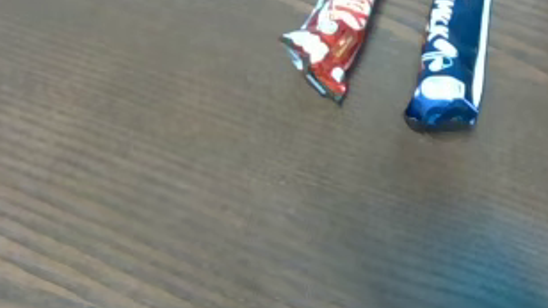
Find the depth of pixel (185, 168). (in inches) It's roughly 10.0 in from the lens.
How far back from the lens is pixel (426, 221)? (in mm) 236 mm or so.
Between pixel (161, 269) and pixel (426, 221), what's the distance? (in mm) Just about 107 mm.
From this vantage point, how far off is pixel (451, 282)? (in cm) I'd estimate 21.9 cm.
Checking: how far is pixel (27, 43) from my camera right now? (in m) Roughly 0.297 m.
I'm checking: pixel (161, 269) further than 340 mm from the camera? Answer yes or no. no
